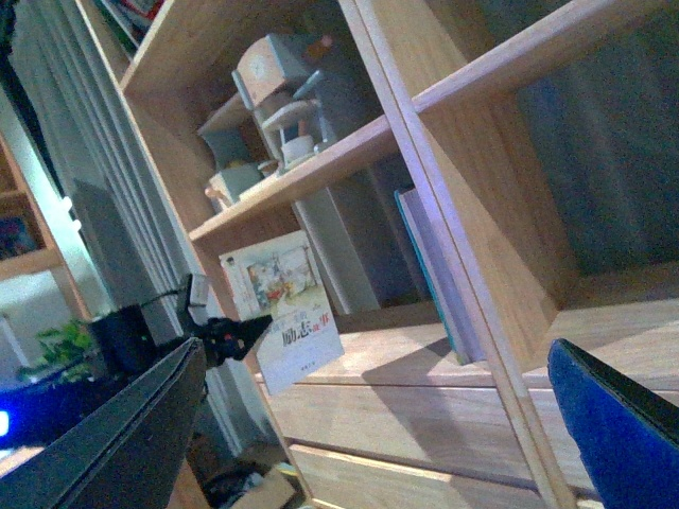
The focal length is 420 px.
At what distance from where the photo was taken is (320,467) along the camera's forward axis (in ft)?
2.928

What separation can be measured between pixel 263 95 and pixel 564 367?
655mm

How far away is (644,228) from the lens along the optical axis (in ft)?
2.263

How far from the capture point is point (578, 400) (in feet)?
0.295

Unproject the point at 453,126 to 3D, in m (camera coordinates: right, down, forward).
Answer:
(0.135, -0.158, 0.501)

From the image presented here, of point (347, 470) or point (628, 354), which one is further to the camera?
point (347, 470)

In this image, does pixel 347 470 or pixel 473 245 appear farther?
pixel 347 470

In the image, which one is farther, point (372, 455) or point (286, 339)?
point (372, 455)

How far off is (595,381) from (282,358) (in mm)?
511

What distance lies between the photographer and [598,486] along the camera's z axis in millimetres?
85

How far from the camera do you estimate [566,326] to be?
0.559 metres

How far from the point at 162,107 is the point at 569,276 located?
0.833 meters

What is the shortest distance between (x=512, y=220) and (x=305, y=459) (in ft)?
2.267

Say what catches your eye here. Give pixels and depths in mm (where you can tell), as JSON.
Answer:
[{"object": "paperback", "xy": [289, 306], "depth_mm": 572}, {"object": "green plant", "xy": [64, 345]}]

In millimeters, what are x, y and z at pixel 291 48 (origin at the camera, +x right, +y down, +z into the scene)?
(-73, -317, 630)

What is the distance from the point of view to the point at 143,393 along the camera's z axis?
0.256ft

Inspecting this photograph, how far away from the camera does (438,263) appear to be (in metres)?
0.533

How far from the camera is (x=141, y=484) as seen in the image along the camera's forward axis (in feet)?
0.245
